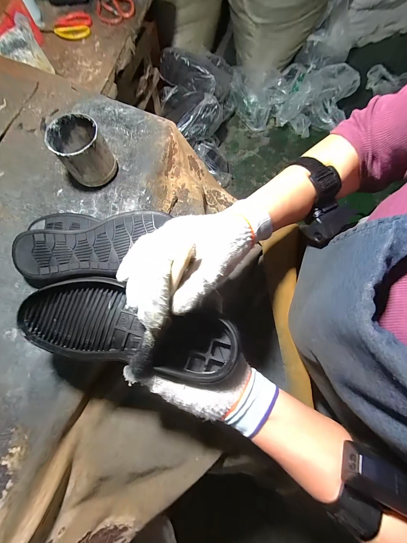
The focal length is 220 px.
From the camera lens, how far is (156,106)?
3.356 ft

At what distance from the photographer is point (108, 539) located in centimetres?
36.5

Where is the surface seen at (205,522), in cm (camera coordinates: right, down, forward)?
(0.5, 86.8, 76.1)

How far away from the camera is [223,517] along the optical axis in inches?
30.78

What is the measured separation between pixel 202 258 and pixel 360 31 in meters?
1.804

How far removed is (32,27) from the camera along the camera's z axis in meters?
0.590

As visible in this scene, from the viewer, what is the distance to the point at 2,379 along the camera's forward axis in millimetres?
359

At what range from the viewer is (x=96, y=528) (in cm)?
35.6

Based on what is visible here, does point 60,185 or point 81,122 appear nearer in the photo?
point 81,122

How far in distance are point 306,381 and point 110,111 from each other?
0.645 meters

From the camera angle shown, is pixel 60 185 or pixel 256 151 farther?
pixel 256 151

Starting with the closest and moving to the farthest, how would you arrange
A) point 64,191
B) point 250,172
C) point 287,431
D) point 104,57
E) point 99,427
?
point 287,431 → point 99,427 → point 64,191 → point 104,57 → point 250,172

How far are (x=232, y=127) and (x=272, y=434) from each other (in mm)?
1307

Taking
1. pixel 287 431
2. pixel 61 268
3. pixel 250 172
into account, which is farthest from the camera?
pixel 250 172

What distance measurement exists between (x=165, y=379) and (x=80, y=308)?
0.147 m

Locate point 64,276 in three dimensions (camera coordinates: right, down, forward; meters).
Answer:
(-0.232, 0.008, 0.368)

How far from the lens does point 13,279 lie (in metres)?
0.400

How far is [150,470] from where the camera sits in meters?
0.334

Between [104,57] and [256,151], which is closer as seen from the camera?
[104,57]

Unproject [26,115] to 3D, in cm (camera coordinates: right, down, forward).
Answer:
(-40.6, -35.8, 50.5)

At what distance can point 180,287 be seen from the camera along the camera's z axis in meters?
0.204

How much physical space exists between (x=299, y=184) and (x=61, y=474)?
526 millimetres

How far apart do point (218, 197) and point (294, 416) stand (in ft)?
1.571
